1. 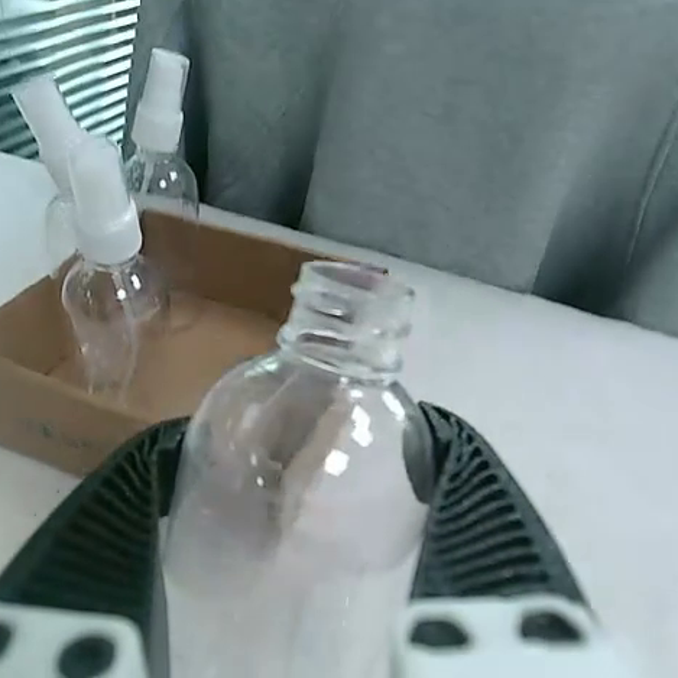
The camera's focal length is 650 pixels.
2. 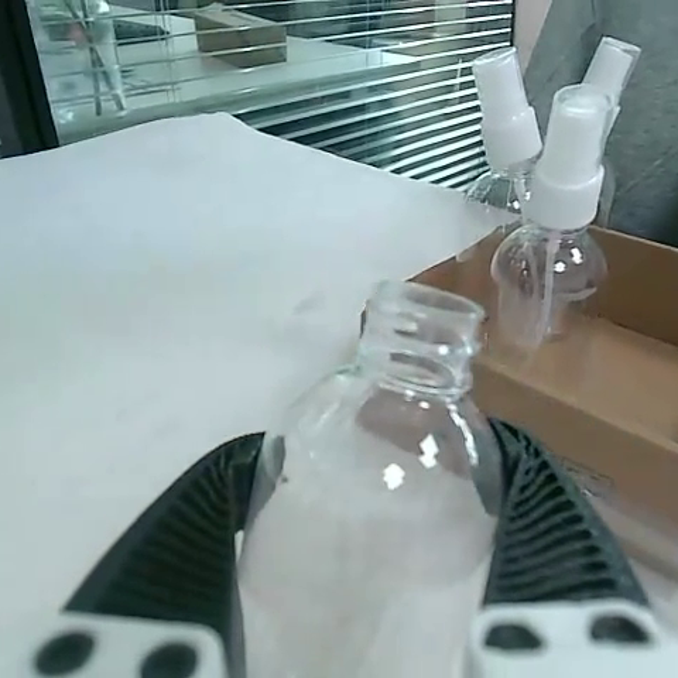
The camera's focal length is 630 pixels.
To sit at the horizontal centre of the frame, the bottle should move left.
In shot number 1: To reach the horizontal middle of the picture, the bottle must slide right.
